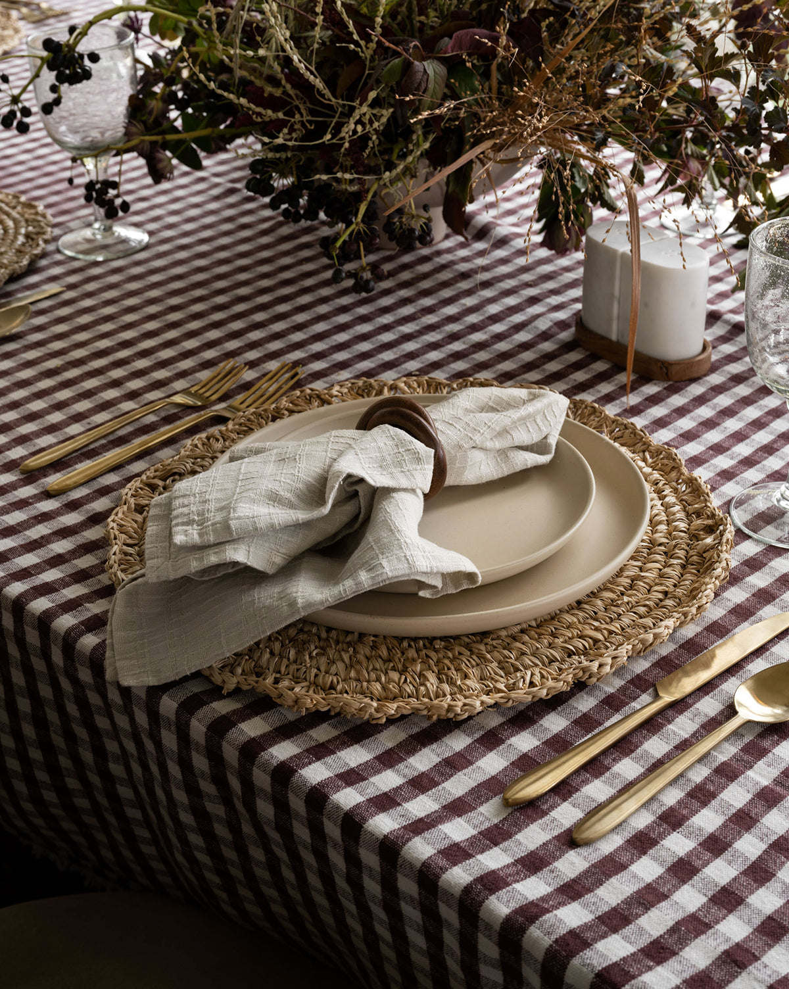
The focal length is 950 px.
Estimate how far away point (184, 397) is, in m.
0.929
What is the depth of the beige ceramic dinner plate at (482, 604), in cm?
63.2
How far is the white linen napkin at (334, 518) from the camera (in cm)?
62.4
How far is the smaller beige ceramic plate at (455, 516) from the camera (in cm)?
69.2
